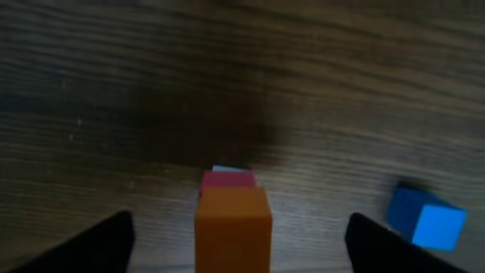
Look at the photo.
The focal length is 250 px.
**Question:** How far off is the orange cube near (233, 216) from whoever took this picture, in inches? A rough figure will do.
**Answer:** The orange cube near (233, 216) sits about 3 inches away.

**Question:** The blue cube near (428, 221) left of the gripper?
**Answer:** no

